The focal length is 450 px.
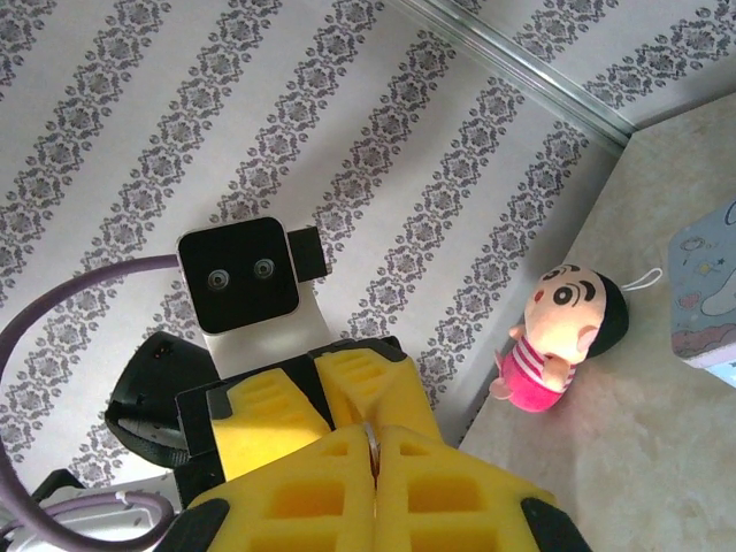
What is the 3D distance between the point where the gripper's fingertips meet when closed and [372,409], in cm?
1.8

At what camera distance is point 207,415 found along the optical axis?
16.8 cm

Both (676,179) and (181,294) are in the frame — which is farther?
(181,294)

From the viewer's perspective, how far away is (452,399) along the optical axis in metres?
0.763

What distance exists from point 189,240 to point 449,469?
0.450ft

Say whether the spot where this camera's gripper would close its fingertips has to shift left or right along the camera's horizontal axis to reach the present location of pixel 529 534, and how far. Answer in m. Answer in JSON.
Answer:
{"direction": "right", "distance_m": 0.020}

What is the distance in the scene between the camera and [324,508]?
7.3 centimetres

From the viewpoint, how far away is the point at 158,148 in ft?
2.255

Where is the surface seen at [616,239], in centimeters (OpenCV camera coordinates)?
(33.0, -5.5, 59.6)

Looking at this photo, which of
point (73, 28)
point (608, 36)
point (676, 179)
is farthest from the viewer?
point (73, 28)

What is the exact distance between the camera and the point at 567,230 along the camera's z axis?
0.761 meters

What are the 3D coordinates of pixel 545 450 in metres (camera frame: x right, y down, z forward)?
(0.201, 0.191, 0.508)

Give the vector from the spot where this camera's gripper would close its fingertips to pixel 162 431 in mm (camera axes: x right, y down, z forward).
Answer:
(-110, 45, 146)

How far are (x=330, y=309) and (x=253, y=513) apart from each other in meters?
0.673

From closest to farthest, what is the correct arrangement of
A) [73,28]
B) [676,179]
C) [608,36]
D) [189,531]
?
1. [189,531]
2. [676,179]
3. [608,36]
4. [73,28]

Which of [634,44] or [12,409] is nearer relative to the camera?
[634,44]

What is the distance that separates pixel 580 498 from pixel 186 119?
712 mm

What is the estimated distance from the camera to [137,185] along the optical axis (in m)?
0.687

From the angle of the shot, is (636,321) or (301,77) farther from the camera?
(301,77)

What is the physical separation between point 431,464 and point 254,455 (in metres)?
0.058

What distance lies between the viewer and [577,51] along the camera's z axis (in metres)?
0.639

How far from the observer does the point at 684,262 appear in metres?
0.356

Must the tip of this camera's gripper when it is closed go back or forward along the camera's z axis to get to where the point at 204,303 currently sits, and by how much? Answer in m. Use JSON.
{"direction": "forward", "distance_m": 0.082}

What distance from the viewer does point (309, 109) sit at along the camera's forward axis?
27.79 inches

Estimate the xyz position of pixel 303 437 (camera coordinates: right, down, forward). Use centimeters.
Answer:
(-1.6, 3.8, 10.8)

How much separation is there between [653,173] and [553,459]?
1.300 ft

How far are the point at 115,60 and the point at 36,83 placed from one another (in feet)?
0.393
